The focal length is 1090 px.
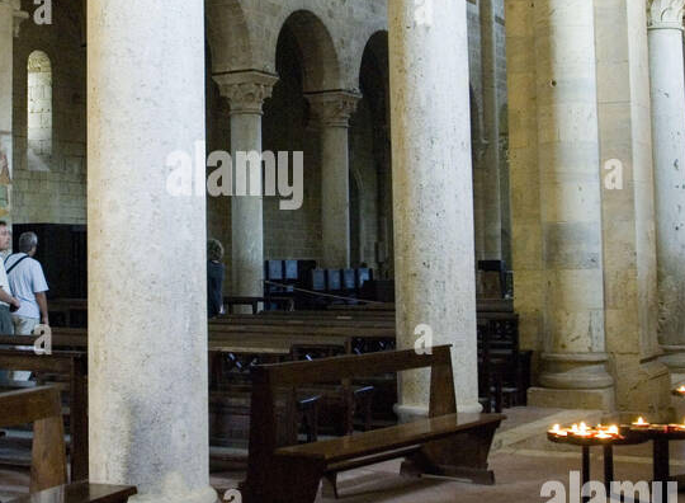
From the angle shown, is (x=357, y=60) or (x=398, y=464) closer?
(x=398, y=464)

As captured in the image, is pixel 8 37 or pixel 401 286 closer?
pixel 401 286

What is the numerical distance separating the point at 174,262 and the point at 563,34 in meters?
6.46

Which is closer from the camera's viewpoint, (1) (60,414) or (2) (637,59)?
(1) (60,414)

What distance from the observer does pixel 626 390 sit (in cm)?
1049

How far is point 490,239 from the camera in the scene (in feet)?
79.4

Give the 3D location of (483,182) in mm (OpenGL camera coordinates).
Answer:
(3161, 1572, -25230)

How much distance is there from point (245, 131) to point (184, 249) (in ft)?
49.3

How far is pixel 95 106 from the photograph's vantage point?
4800 millimetres

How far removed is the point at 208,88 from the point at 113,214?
20919 mm

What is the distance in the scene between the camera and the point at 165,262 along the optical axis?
188 inches

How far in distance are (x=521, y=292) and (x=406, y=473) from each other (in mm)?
3839

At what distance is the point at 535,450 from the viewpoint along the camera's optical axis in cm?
855

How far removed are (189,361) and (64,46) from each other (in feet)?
57.0

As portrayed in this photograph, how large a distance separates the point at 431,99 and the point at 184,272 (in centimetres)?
334

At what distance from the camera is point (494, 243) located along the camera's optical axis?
2408 cm

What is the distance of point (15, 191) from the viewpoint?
19.8 m

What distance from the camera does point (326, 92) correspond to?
857 inches

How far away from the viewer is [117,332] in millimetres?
4759

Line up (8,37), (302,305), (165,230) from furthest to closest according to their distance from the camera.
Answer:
1. (302,305)
2. (8,37)
3. (165,230)

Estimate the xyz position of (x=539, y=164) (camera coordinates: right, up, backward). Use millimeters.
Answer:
(1827, 817, -10480)

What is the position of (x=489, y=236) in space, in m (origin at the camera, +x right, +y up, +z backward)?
(3.15, 0.32, -24.27)

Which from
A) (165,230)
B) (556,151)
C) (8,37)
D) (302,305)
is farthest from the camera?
(302,305)
